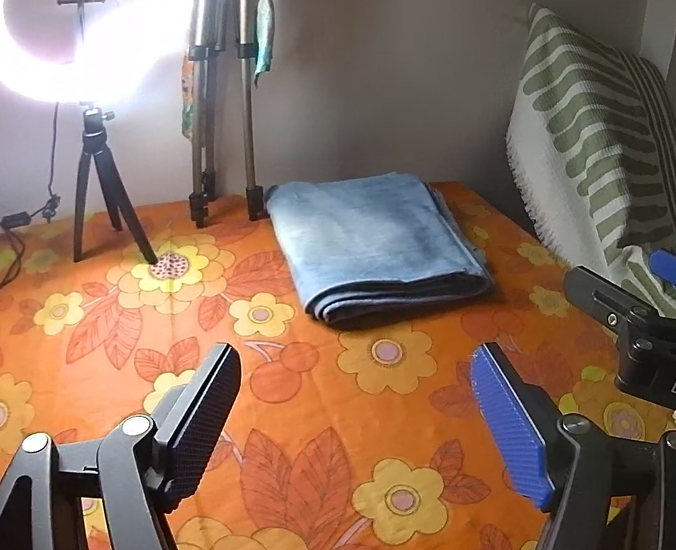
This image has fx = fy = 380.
Compared with the surface at (306, 521), the orange flowered tablecloth seen at (302, 456) is farther from the lens by 4.3 cm.
Compared with the surface at (449, 468), the folded tall tripod seen at (246, 25) is farther from the lens by 8.2 cm.
Compared with the surface at (63, 327), the surface at (267, 159) is farther from the lens by 23.1 cm.
Compared with the surface at (323, 278), the surface at (210, 184) is farther from the lens by 14.9 cm.
